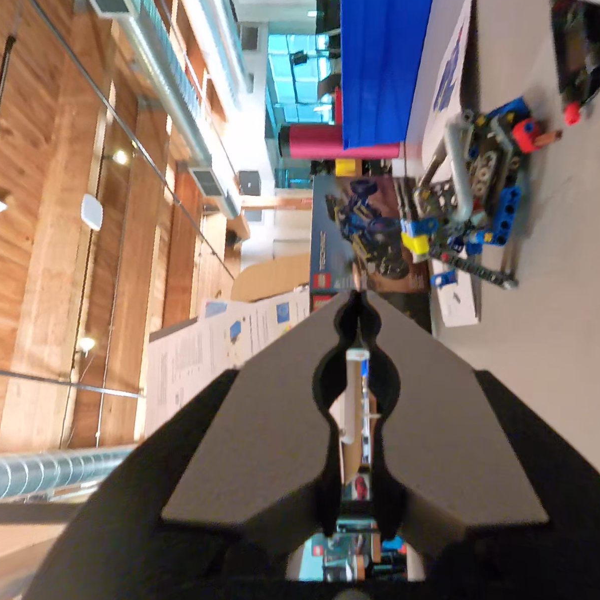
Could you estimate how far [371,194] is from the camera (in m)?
0.54

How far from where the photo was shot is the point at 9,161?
369.7cm

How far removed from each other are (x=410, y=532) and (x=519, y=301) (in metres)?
0.19

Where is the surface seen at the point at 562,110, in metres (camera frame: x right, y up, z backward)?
(0.121, 0.085, -0.177)

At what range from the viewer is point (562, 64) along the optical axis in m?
0.17

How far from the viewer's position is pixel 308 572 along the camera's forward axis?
310.4 centimetres

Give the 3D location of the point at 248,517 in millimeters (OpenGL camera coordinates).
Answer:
(-8, -35, -63)

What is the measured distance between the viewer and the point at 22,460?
2521mm

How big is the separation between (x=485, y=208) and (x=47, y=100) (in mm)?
4871

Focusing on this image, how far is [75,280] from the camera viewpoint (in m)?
3.78

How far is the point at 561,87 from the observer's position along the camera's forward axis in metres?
0.16

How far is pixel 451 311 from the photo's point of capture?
34.6 cm

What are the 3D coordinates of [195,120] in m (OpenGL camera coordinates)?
(-1.155, 2.074, -5.261)

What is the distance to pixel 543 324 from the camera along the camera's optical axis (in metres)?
0.19
